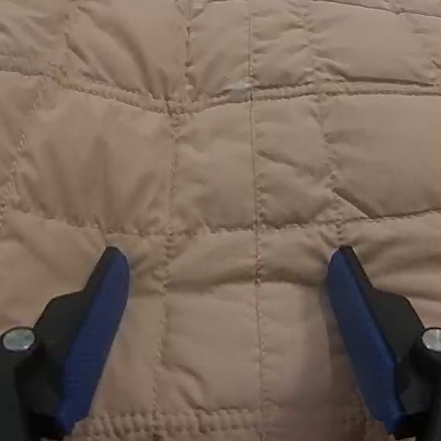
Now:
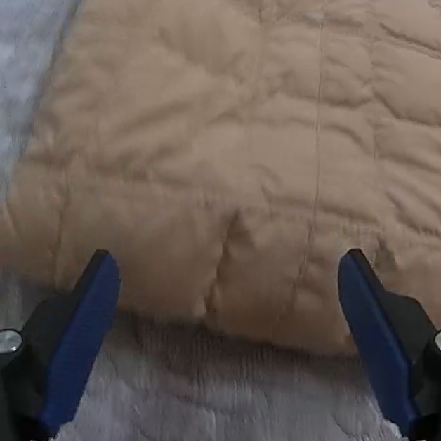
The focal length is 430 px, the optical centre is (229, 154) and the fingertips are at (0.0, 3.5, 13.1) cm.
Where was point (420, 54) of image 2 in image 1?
[393, 96]
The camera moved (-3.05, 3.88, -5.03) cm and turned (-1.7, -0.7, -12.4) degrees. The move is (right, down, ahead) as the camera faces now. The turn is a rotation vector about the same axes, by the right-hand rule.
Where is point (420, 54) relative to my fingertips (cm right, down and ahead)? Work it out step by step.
Same point in image 1: (393, 96)
Lens distortion: too large to triangulate
Depth by eye ≈ 22.6 cm
Right of the camera ≈ 11.0 cm
Down from the camera ≈ -5.8 cm
Offset = (right, down, depth) - fingertips = (11.0, -5.8, 22.6) - (0.0, 3.5, 13.1) = (11.0, -9.3, 9.5) cm
Between the fingers? no
